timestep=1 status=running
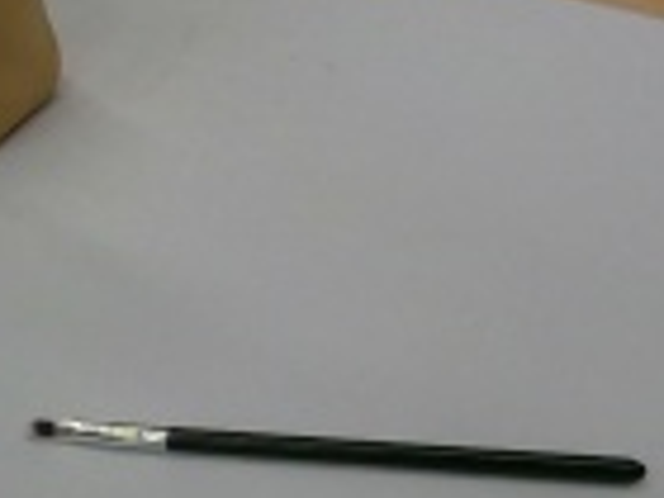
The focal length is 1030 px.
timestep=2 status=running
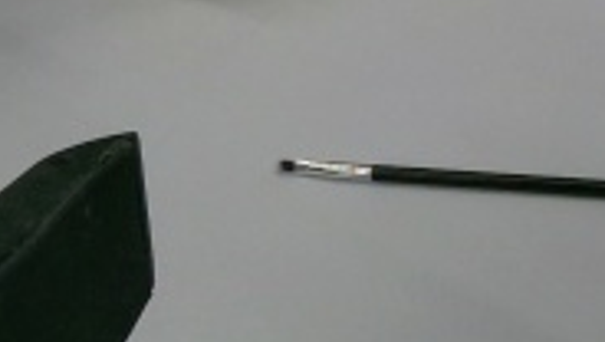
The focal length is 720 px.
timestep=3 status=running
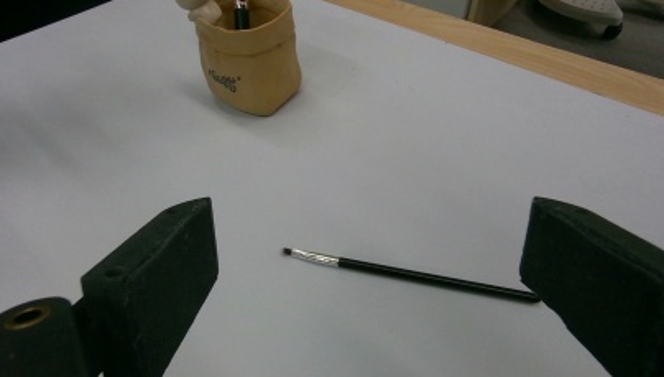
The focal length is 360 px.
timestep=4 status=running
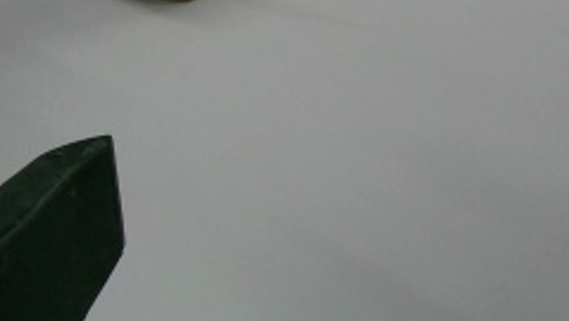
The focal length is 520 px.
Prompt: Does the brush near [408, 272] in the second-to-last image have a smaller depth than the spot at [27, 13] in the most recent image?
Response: Yes.

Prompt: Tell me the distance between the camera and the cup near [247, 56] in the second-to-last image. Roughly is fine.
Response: 26 cm.

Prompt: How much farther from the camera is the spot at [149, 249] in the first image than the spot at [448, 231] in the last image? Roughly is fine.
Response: 10 cm.

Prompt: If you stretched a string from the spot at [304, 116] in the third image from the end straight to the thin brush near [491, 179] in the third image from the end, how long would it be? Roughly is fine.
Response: 8 cm.

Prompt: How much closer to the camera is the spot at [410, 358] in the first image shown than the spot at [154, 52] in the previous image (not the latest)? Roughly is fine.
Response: 11 cm.

